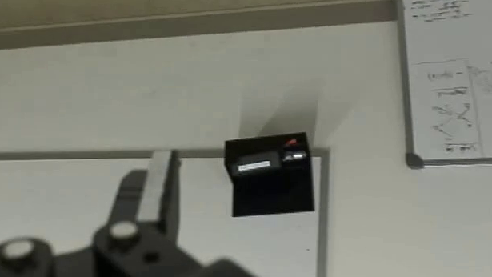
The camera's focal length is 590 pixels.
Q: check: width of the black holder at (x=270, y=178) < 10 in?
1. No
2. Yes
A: 2
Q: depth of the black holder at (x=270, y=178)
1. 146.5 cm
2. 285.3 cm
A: 1
